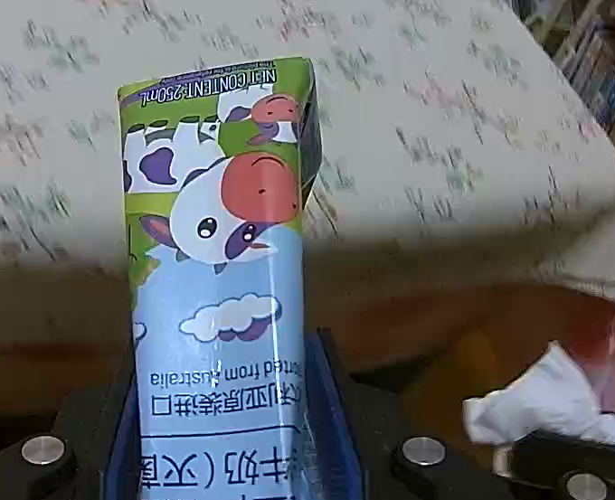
* **the spot at pixel column 605, row 340 vs the spot at pixel column 205, row 353 depth delta (centimeters):** 32.8
* **the spot at pixel column 348, row 432 depth (centimeters):** 9.0
* **camera depth of the spot at pixel column 499, row 422 (centimeters):** 15.3
* **distance from the spot at pixel column 38, row 181 to the spot at pixel column 605, row 340 (centimeters):** 44.3
* **the spot at pixel column 38, row 181 distance from lens (centimeters):** 21.6
* **the spot at pixel column 348, row 432 to the spot at pixel column 205, row 353 dist (centimeters):** 3.0
